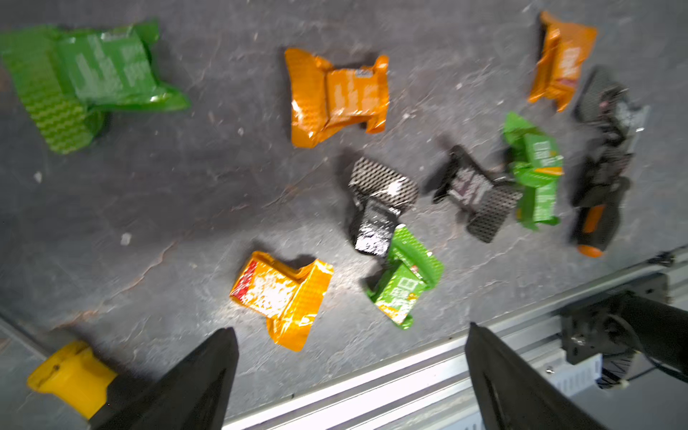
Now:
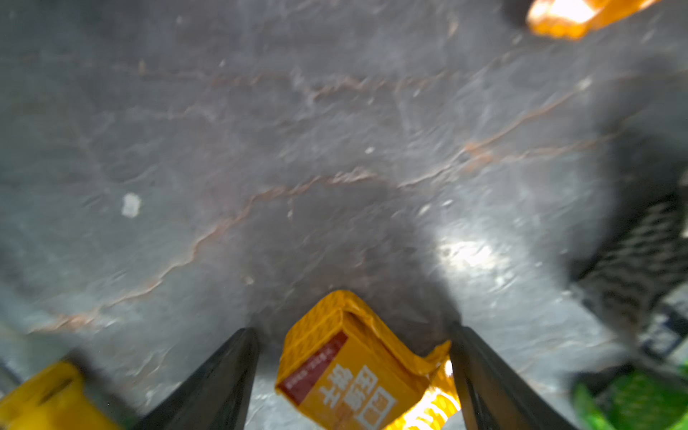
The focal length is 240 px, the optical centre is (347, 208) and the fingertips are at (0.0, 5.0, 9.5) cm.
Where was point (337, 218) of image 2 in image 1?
[235, 226]
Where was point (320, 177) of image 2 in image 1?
[225, 209]
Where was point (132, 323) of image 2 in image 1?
[124, 306]
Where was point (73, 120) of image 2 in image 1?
[93, 202]
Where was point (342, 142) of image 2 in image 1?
[232, 193]
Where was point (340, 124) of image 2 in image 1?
[230, 186]
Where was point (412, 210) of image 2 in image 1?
[270, 217]
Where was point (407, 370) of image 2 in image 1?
[291, 276]
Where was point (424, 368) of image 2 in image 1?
[300, 275]
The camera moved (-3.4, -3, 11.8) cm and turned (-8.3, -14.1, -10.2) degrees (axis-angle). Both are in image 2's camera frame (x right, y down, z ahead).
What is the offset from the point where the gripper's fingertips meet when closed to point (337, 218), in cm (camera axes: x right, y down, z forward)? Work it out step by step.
Match in image 1: (235, 226)
Lens distortion: small, but non-square pixels can throw off triangulation
Estimated depth ≈ 8.5 cm
Right of the camera = (x - centre x) · depth / focal length = (337 - 347) · 8.5 / 240 = -0.4 cm
Down from the camera = (y - centre y) · depth / focal length = (218 - 208) · 8.5 / 240 = 0.4 cm
Offset = (right, down, depth) - fingertips = (-0.4, 0.4, 8.5) - (0.0, 5.0, 9.5) = (-0.4, -4.6, -1.0) cm
If I closed now, would that point be between the fingertips? no
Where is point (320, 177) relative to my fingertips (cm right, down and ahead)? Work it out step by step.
Match in image 1: (225, 209)
Lens distortion: small
Without the rotation = (225, 209) rotated by (8.3, 14.1, 10.2) degrees = (295, 160)
Disparity in x = 295 - 320 = -25 px
Pixels from centre = 295 - 347 = -52 px
Depth = (focal length · move right - pixels from centre · move ahead) / disparity = (240 · (-3.4) - (-52) · 11.8) / (-25) = (-816 - (-613.6)) / (-25) = -202.4 / (-25) = 8.1 cm
Right of the camera = (x - centre x) · depth / focal length = (320 - 347) · 8.1 / 240 = -0.9 cm
Down from the camera = (y - centre y) · depth / focal length = (177 - 208) · 8.1 / 240 = -1.0 cm
Offset = (right, down, depth) - fingertips = (-0.9, -1.0, 8.1) - (0.0, 5.0, 9.5) = (-0.9, -6.0, -1.4) cm
If I closed now, would that point be between the fingertips? no
